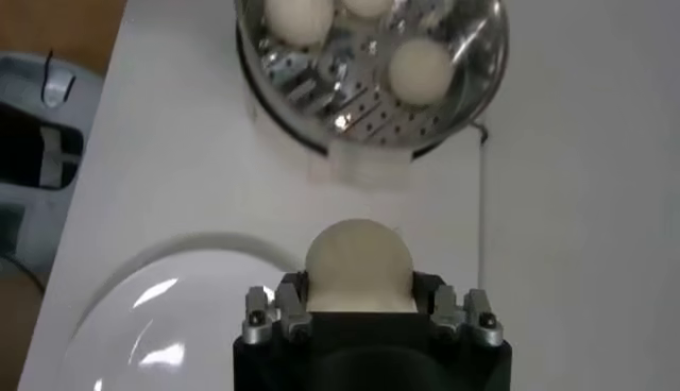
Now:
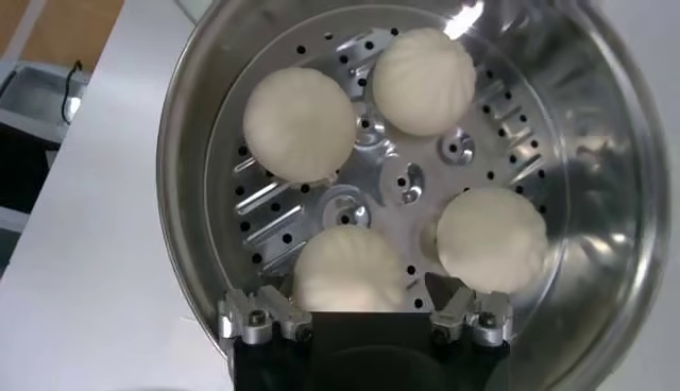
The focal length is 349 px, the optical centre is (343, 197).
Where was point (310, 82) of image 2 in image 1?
out of view
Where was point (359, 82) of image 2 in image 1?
out of view
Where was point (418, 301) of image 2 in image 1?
[383, 115]
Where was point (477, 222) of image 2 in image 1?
[410, 53]
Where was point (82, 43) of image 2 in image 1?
[44, 37]
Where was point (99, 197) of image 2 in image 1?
[143, 105]
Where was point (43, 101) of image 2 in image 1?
[21, 89]
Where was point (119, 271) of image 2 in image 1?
[167, 156]
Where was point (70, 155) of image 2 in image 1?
[116, 76]
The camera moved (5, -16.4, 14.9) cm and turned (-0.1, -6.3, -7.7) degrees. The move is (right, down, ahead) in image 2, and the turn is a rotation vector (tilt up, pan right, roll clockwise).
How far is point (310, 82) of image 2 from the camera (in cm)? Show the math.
Match in image 1: out of view, so can't triangulate
Depth ≈ 21.6 cm
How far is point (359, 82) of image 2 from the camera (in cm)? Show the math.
Match in image 1: out of view, so can't triangulate
Depth ≈ 26.5 cm
